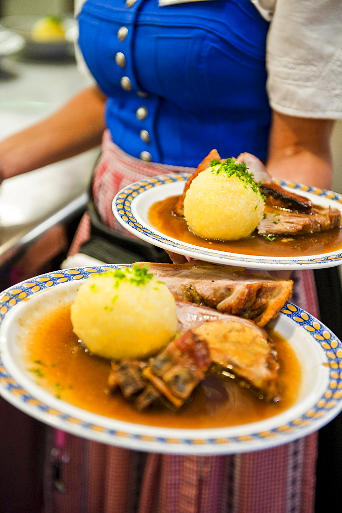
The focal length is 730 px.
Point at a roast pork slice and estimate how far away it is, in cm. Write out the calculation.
Location: (225, 288)
Edges: (139, 263), (284, 302)
Apparent span = √((284 − 139)² + (302 − 263)²) = 150 px
True span ≈ 12.2 cm
Depth = focal length × true span / apparent span = 730 × 12.2 / 150 = 59.4 cm
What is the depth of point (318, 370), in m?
0.524
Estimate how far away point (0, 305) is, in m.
0.546
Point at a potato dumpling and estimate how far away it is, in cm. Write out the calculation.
Location: (124, 314)
Edges: (71, 312), (176, 315)
Apparent span = √((176 − 71)² + (315 − 312)²) = 105 px
True span ≈ 7.6 cm
Depth = focal length × true span / apparent span = 730 × 7.6 / 105 = 52.8 cm
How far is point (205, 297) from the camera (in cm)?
58.8
